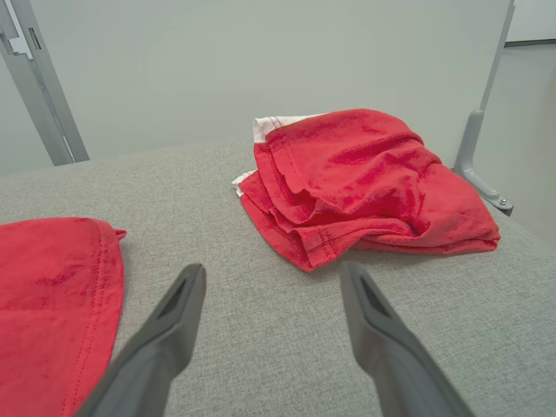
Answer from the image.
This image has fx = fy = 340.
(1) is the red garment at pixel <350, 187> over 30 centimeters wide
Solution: No.
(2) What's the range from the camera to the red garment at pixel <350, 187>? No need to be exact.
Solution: 24 centimeters.
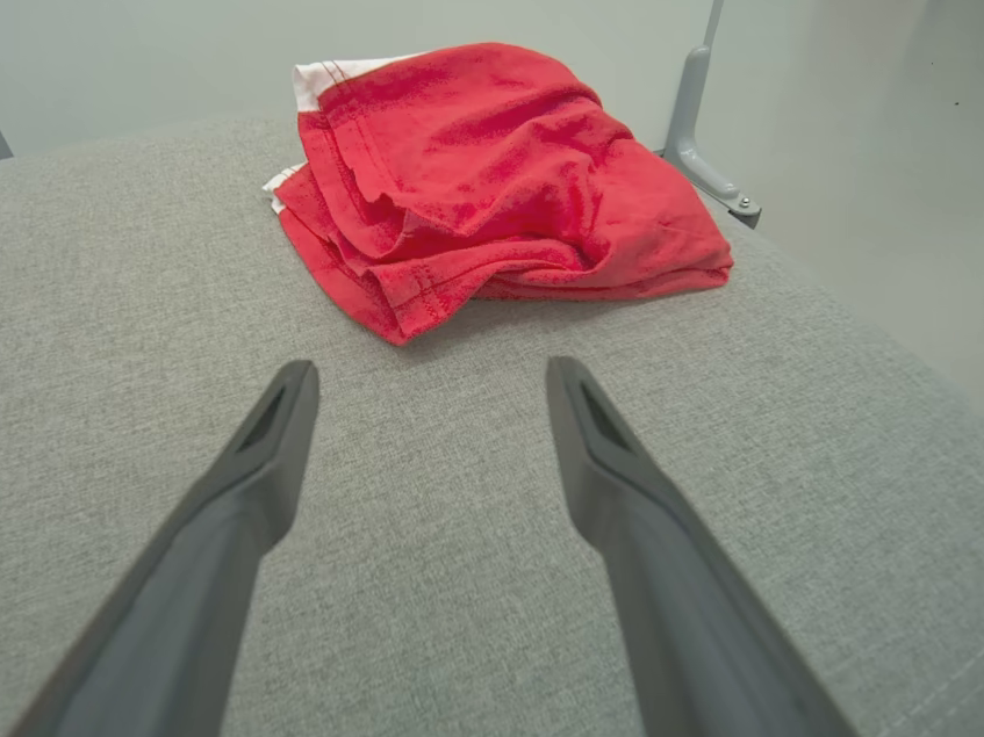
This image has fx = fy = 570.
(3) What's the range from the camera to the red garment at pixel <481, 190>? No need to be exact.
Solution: 23 centimeters.
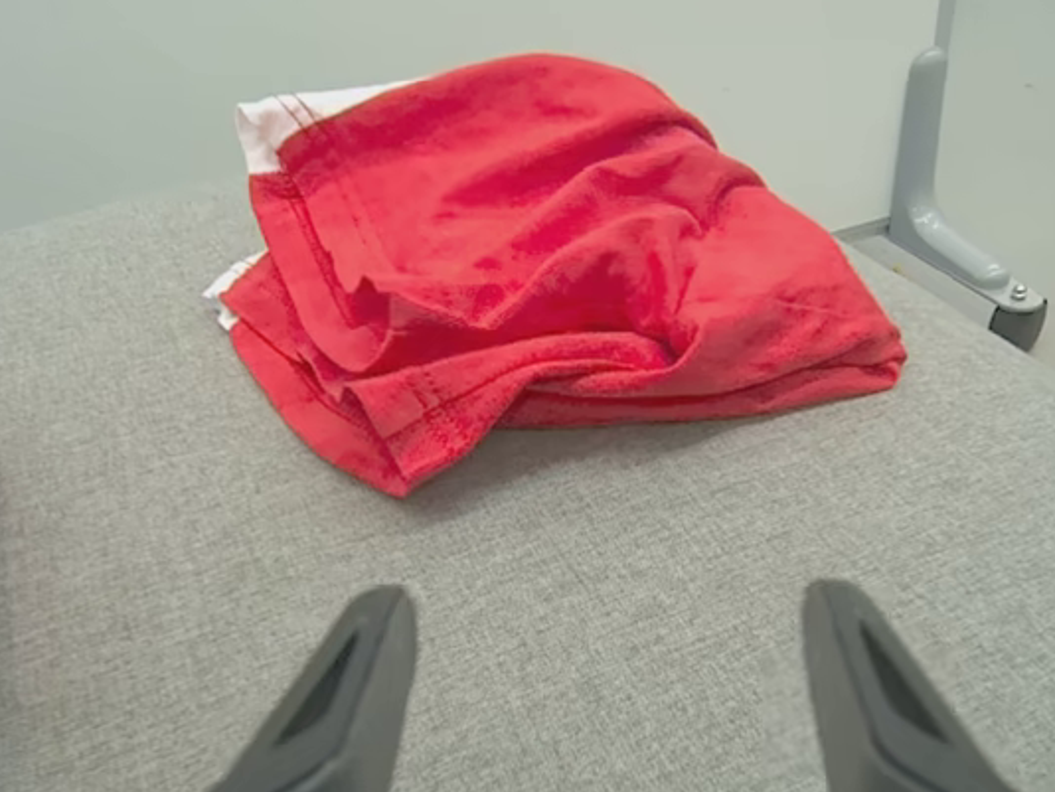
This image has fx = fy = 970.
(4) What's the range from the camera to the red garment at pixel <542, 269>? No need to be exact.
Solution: 25 centimeters.
